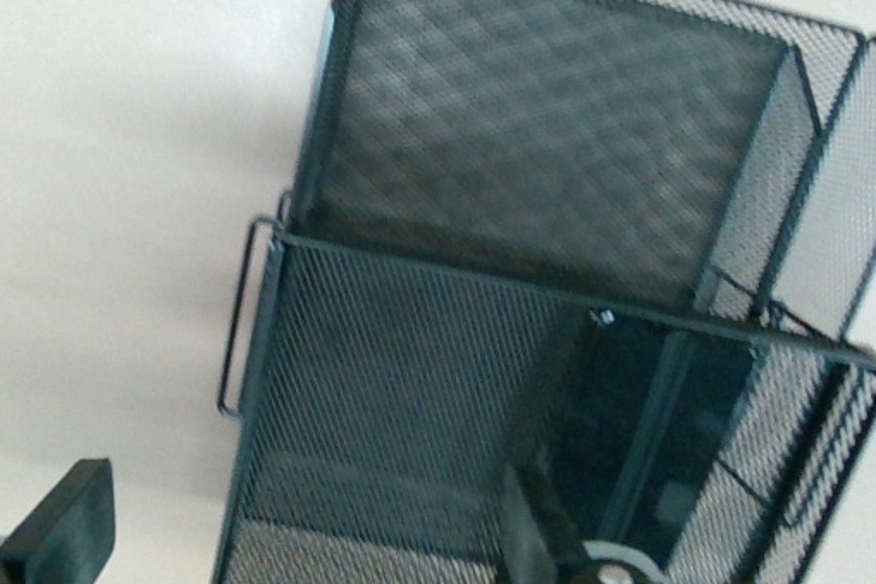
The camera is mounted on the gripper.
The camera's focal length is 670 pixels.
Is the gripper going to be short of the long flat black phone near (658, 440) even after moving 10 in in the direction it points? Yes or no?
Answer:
no
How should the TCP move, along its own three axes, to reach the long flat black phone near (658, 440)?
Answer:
5.5 in to the right, 1.6 in down, 4.4 in forward
